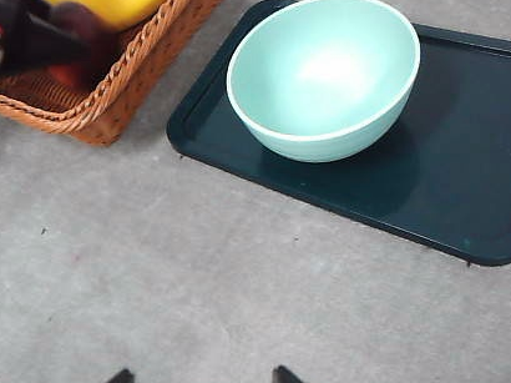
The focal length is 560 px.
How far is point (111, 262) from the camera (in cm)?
40.6
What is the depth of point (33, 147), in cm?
49.0
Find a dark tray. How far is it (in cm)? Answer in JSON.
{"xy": [463, 179], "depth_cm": 35.2}
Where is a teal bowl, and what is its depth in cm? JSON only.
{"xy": [322, 75], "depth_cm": 40.7}
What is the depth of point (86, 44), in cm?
44.0
